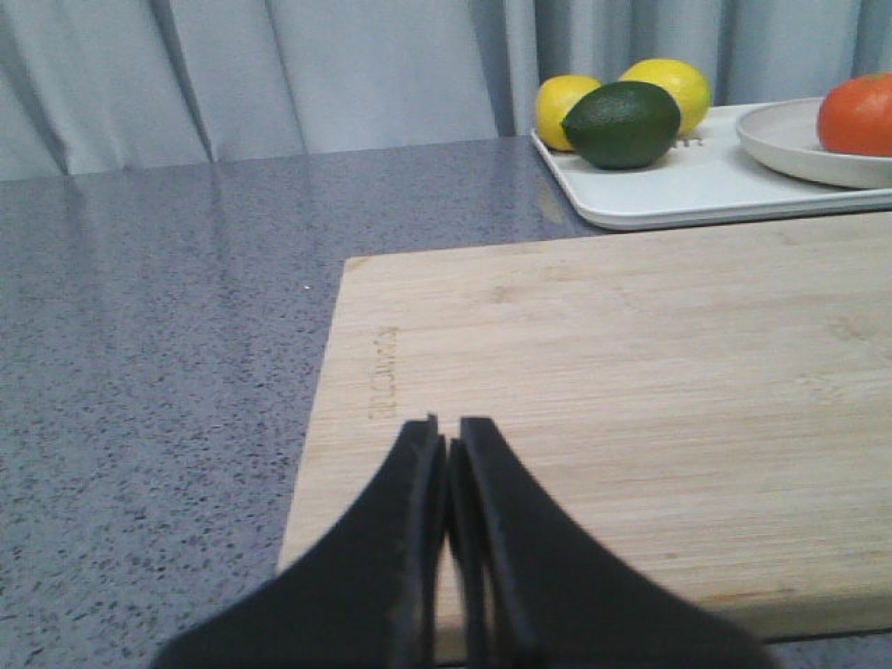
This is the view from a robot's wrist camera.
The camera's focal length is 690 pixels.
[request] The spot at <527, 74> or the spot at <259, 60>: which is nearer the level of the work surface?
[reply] It's the spot at <527, 74>.
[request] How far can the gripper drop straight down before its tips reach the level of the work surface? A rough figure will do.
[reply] The tips are 3 in up.
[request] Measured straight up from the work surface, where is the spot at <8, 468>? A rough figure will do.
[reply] Its height is 0 in.
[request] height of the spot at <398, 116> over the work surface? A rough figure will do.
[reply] Its height is 1 in.
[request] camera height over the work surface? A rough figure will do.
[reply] The camera is at 6 in.
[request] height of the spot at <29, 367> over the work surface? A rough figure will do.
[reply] It's 0 in up.
